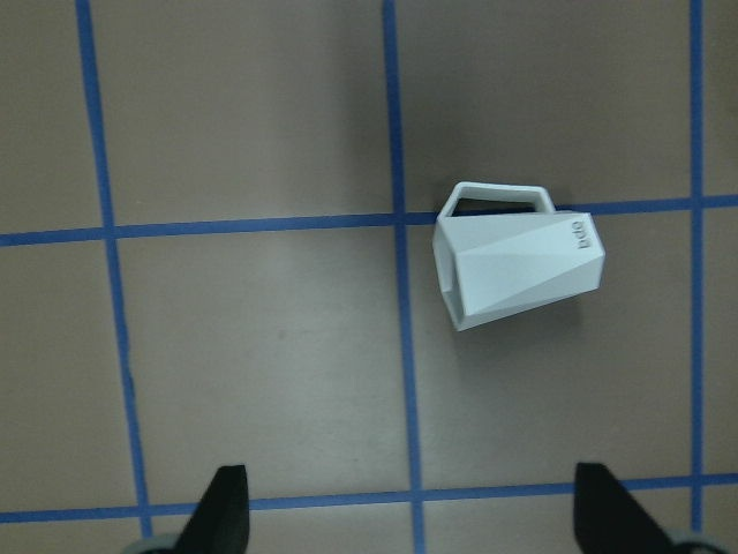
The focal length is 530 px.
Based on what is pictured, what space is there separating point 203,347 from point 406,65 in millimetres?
282

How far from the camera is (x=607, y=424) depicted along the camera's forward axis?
453 mm

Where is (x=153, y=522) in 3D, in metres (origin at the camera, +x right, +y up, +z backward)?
(-0.193, -0.216, -0.468)

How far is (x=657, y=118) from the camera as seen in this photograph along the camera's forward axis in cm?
42.3

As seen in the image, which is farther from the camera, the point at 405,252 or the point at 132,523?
the point at 132,523

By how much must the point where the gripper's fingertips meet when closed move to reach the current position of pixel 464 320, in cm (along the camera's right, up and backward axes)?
(4.9, 2.9, -19.7)

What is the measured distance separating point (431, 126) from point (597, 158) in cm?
13.6

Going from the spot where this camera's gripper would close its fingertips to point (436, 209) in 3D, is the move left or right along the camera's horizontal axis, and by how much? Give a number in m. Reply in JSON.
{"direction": "right", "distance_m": 0.039}

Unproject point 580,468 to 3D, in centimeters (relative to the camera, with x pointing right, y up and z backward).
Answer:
(5.5, -5.1, -14.1)

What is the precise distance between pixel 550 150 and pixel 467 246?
0.444 feet

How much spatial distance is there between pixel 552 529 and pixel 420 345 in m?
0.203

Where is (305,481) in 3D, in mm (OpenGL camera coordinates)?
(-60, -178, -461)

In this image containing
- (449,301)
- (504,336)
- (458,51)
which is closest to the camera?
(449,301)

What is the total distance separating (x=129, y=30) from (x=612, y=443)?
520 millimetres

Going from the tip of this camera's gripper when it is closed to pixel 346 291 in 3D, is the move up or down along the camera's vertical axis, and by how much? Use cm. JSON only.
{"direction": "up", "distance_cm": 4.6}

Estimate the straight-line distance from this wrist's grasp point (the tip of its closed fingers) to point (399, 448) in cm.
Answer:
31.0

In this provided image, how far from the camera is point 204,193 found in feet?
1.411

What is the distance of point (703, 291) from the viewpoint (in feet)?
1.443

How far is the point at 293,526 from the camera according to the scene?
46.6cm

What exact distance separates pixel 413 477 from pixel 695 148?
0.357 m

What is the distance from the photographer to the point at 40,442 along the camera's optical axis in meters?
0.457

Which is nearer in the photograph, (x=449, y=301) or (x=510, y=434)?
(x=449, y=301)

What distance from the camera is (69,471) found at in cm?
46.0

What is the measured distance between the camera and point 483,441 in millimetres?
456

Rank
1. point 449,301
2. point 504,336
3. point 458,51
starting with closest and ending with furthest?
1. point 449,301
2. point 458,51
3. point 504,336

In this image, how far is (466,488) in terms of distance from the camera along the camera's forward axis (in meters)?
0.461

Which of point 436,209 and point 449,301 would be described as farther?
point 436,209
